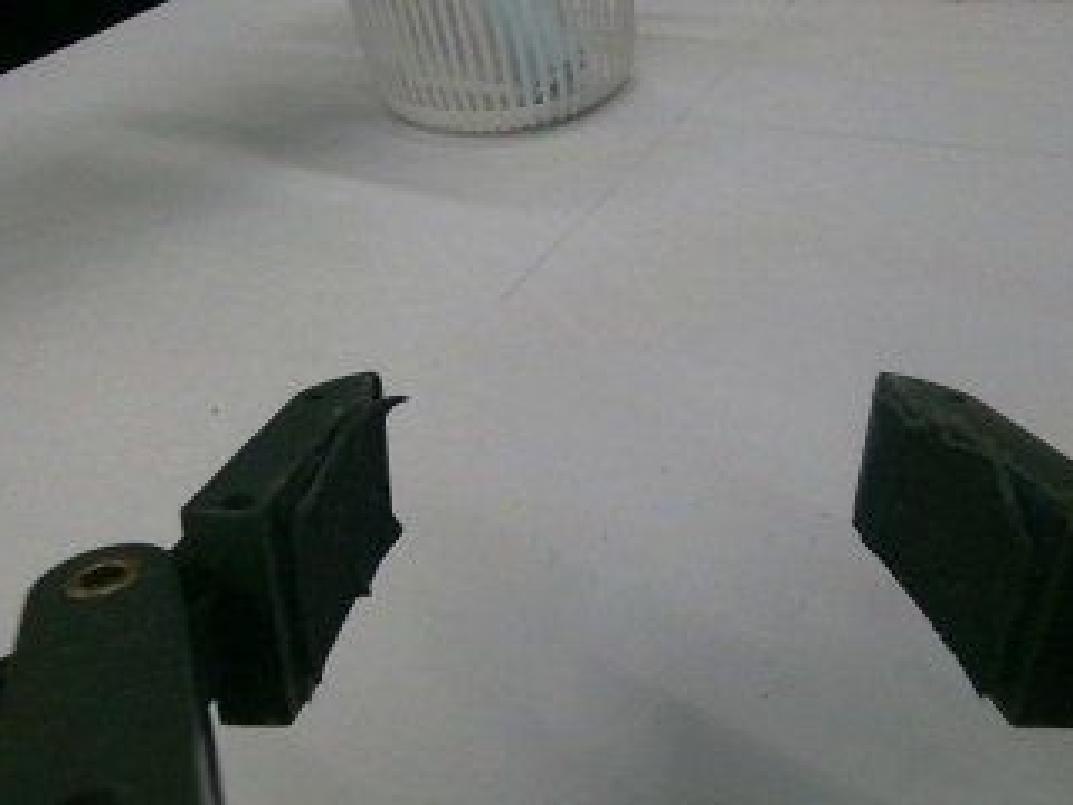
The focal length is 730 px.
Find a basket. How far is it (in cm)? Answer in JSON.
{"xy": [494, 58], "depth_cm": 29.0}
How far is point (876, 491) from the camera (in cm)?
9.8
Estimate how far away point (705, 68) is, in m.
0.337
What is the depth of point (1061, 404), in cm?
17.0
